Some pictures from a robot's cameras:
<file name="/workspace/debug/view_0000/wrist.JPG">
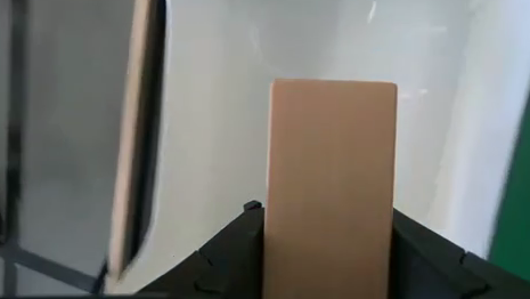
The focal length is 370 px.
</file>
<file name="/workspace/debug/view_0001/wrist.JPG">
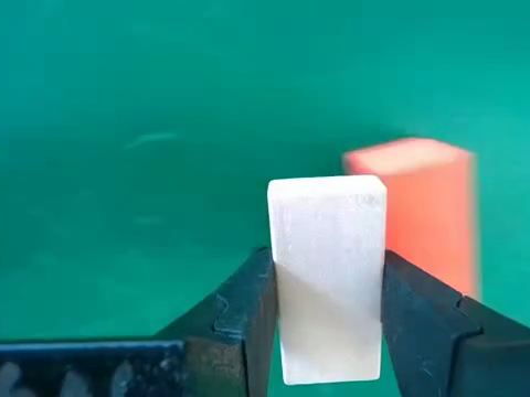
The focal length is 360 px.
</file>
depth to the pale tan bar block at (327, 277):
89 mm
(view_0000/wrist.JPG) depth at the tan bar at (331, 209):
81 mm
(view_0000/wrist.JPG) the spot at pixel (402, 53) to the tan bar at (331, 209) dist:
126 mm
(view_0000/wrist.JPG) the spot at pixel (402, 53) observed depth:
178 mm
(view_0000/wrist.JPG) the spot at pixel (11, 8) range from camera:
1303 mm
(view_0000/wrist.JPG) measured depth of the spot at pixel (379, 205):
80 mm
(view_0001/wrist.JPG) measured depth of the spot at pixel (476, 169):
143 mm
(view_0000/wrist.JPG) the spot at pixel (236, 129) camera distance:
186 mm
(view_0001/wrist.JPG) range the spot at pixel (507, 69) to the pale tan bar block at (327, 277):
114 mm
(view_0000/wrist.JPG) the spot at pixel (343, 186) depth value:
81 mm
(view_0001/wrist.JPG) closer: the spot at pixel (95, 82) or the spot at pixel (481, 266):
The spot at pixel (95, 82)
